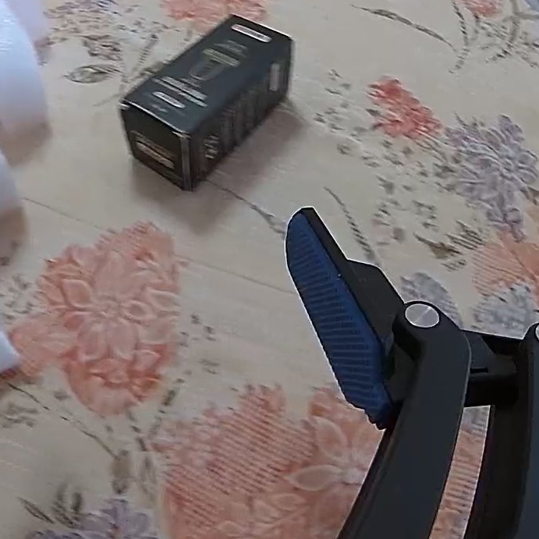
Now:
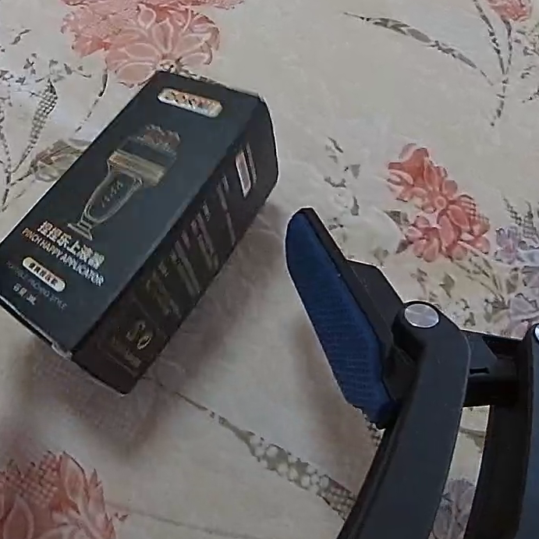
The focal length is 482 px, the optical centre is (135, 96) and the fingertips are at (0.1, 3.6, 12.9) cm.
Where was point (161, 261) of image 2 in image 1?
[228, 111]
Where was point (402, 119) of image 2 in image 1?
[384, 64]
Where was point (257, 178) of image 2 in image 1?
[282, 83]
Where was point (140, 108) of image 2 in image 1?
[221, 32]
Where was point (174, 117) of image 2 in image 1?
[242, 38]
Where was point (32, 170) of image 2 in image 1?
[140, 75]
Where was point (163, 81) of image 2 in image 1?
[235, 20]
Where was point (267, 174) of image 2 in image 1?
[288, 83]
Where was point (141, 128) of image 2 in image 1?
[223, 41]
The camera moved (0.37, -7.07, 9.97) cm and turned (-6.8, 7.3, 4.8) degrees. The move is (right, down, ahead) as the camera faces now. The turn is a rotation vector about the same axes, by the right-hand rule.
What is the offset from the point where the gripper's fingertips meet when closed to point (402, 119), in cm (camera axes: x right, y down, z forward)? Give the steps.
In image 1: (384, 64)
Lens distortion: too large to triangulate
Estimated depth: about 17.1 cm
Right of the camera: about 10.6 cm
Down from the camera: about 0.9 cm
Offset = (right, down, depth) - fingertips = (10.6, 0.9, 17.1) - (0.1, 3.6, 12.9) = (10.5, -2.7, 4.2) cm
Between the fingers? no
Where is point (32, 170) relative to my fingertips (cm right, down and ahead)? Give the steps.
In image 1: (140, 75)
Lens distortion: small
Corrected for the turn = (140, 75) rotated by (6.8, -7.3, -4.8) degrees = (74, 19)
Parallax in y = 19 - 170 = -151 px
Pixels from centre = 19 - 96 = -77 px
Depth = (focal length * move down - pixels from centre * move ahead) / parallax = (482 * (-7.07) - (-77) * 9.97) / (-151) = (-3407.74 - (-767.69)) / (-151) = -2640.05 / (-151) = 17.5 cm
Right of the camera: about -3.9 cm
Down from the camera: about 2.7 cm
Offset = (right, down, depth) - fingertips = (-3.9, 2.7, 17.5) - (0.1, 3.6, 12.9) = (-4.0, -0.9, 4.6) cm
Between the fingers? no
